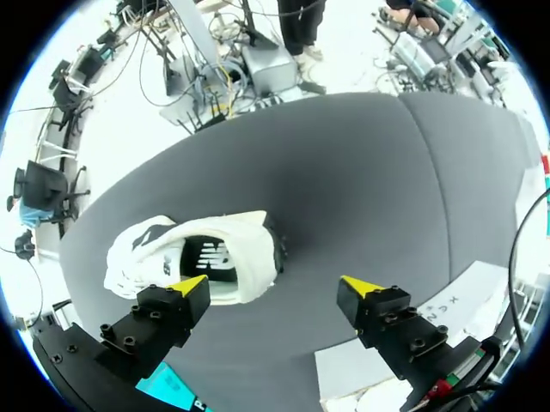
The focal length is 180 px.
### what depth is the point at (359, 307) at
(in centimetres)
About 7.5 centimetres

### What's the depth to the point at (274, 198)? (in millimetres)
About 222 millimetres

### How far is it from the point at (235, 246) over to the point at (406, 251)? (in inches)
About 9.0 inches

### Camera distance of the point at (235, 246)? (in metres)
About 0.131 metres

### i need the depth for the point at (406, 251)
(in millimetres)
About 204 millimetres

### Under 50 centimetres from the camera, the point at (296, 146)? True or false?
True

